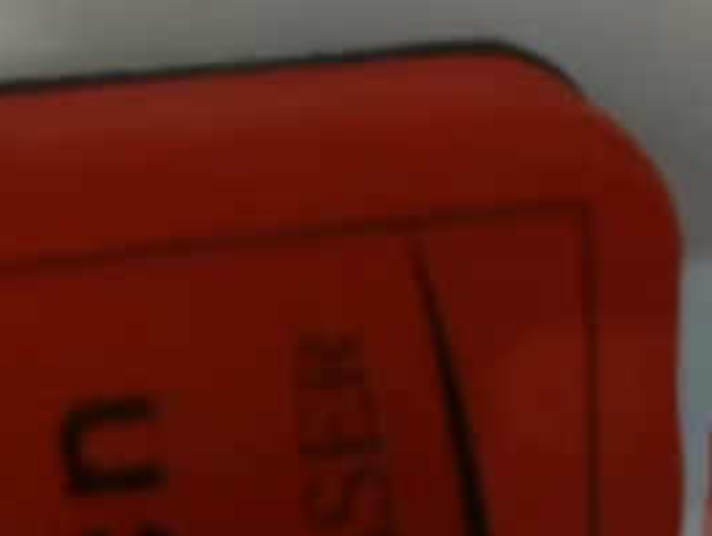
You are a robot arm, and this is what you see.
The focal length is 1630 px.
Along the viewing direction, how far away is the eraser @ x=213, y=529?
[a] 14.8 inches [b] 29.0 inches [c] 3.9 inches [d] 7.5 inches
[c] 3.9 inches

How far would I have to move to get from the eraser @ x=213, y=529 to the point at x=335, y=164 in a straight line?
[a] 0.9 inches [b] 0.4 inches
[a] 0.9 inches

Which is farther out, the point at x=300, y=23 or the point at x=175, y=363?
[a] the point at x=175, y=363 [b] the point at x=300, y=23
[b] the point at x=300, y=23

does the point at x=688, y=34 sit further than 4 inches away from the lens
[a] No [b] Yes
[b] Yes

Please tell me the depth of the point at x=311, y=425 as seen from the camera.
[a] 6.9 inches [b] 2.1 inches [c] 1.2 inches [d] 3.9 inches
[d] 3.9 inches

Please determine how far apart the point at x=387, y=306 and the point at x=300, y=23 are.
[a] 1.4 inches [b] 0.9 inches [c] 2.2 inches [d] 3.4 inches
[a] 1.4 inches

